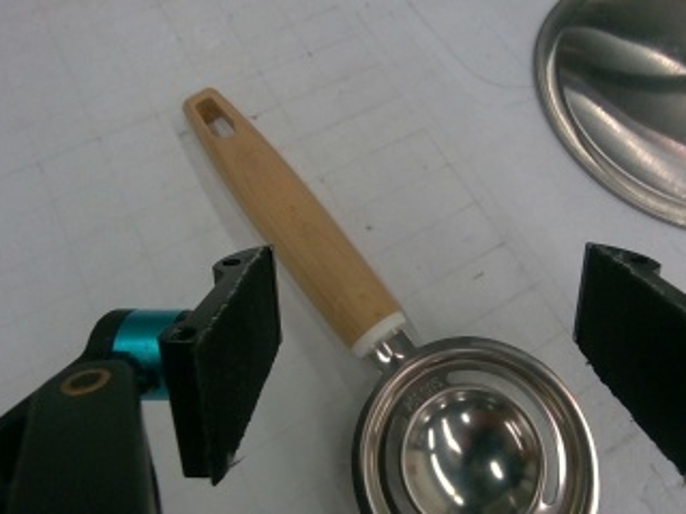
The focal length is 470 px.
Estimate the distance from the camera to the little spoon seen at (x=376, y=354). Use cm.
15.4 cm
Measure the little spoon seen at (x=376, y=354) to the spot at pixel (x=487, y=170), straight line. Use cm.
8.8 cm
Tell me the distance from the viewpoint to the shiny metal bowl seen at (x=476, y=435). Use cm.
14.1 cm
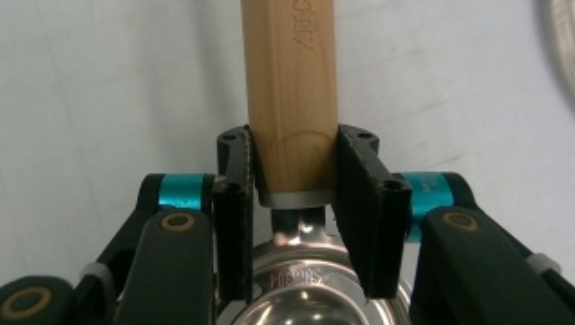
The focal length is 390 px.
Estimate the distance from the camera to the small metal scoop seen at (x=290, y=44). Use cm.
8.3 cm
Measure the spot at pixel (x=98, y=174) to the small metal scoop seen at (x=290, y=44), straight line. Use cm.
7.3 cm
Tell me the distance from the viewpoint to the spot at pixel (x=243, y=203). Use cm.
6.9 cm
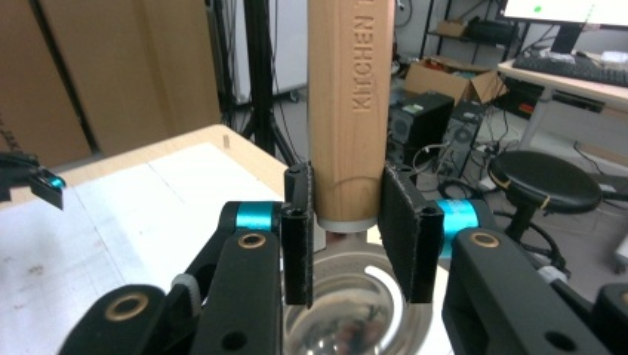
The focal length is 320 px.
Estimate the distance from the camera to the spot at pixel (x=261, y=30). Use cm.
132.5 cm
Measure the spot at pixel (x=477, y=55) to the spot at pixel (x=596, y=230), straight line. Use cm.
194.8 cm
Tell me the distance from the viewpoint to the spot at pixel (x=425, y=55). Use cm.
316.2 cm
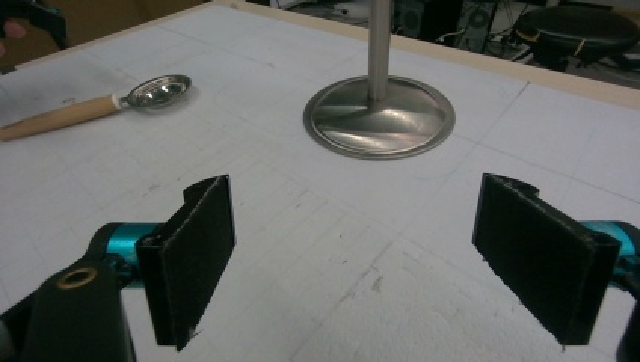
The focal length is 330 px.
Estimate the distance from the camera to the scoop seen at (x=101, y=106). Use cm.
36.1 cm
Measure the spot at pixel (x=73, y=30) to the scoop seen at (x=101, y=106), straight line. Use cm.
160.3 cm
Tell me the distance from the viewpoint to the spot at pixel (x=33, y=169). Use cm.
30.9 cm
